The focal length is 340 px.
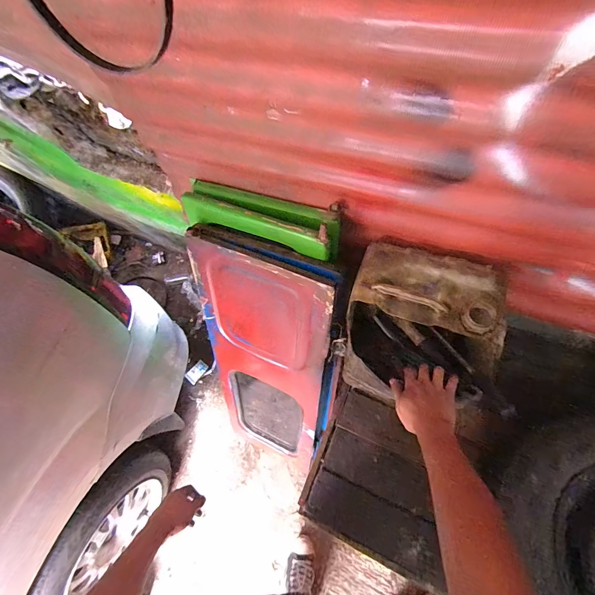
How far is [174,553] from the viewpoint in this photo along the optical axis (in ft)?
4.382

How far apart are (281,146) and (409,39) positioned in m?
0.270

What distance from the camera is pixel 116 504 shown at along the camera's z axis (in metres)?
1.068

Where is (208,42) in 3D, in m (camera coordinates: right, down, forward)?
(-0.127, -0.361, 0.484)

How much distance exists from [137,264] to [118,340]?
3.669ft

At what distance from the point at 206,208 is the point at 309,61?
0.384 m

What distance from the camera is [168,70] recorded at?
0.545 m

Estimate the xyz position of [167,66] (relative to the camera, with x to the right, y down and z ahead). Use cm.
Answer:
(-20.6, -36.4, 54.0)

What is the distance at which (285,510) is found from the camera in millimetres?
1336

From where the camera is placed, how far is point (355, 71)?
0.454 metres

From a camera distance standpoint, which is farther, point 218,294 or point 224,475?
point 224,475

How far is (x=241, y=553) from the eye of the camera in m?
1.319

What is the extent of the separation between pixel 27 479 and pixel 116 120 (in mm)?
977

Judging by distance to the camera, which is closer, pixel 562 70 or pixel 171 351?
pixel 562 70

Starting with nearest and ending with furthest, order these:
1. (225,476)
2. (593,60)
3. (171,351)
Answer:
(593,60)
(171,351)
(225,476)

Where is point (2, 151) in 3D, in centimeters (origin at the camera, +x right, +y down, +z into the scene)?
(-117.5, -58.3, 136.3)

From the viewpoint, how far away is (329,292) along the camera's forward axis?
64.5cm

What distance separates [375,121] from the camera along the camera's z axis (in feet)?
1.687

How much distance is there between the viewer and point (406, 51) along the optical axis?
1.356ft

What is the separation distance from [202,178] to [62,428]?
2.287ft

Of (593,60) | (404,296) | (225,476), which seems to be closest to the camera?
(593,60)

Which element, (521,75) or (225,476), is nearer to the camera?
(521,75)

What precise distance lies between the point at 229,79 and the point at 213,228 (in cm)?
30.8
